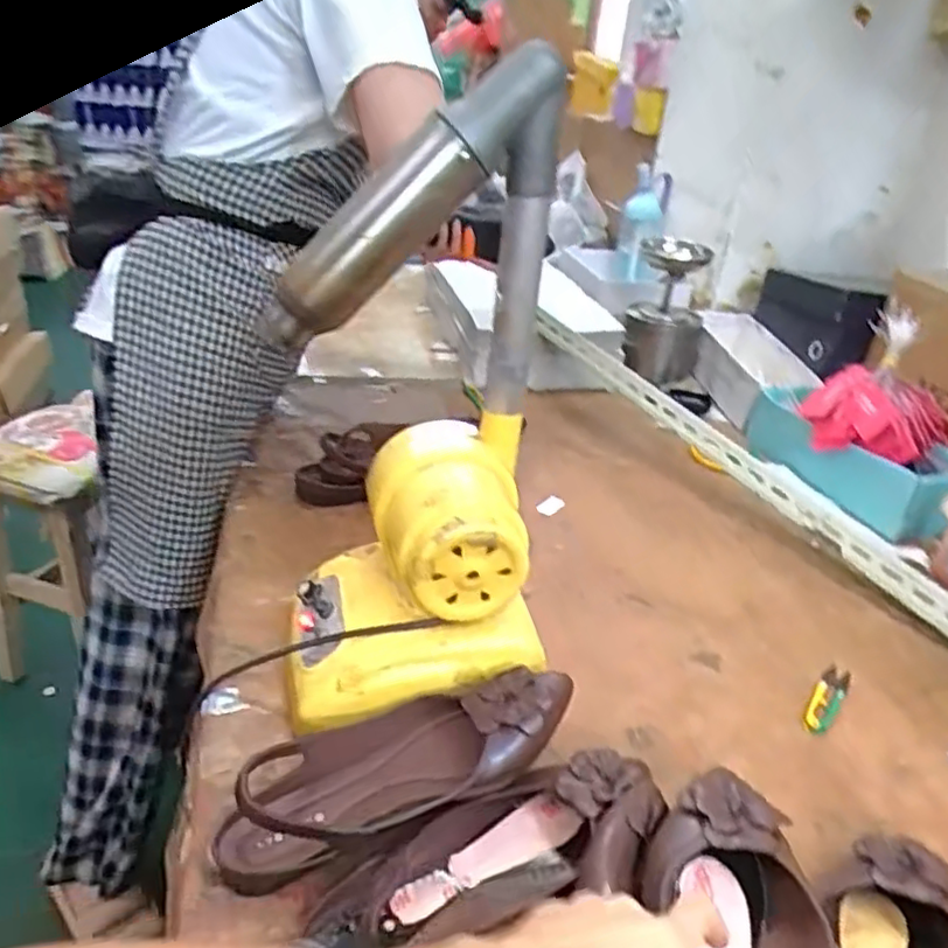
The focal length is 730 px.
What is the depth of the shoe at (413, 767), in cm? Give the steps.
Edges: (213, 845), (573, 689)
Actual span across the line of sight ≈ 28.5 cm
Apparent span = √((573 - 213)² + (845 - 689)²) = 392 px
Distance = focal length · actual span / apparent span = 730 · 28.5 / 392 = 53.1 cm
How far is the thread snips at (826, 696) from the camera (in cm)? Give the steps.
Edges: (840, 671), (811, 734)
Actual span across the line of sight ≈ 6.5 cm
Apparent span = √((840 - 811)² + (734 - 671)²) = 69 px
Distance = focal length · actual span / apparent span = 730 · 6.5 / 69 = 68.8 cm
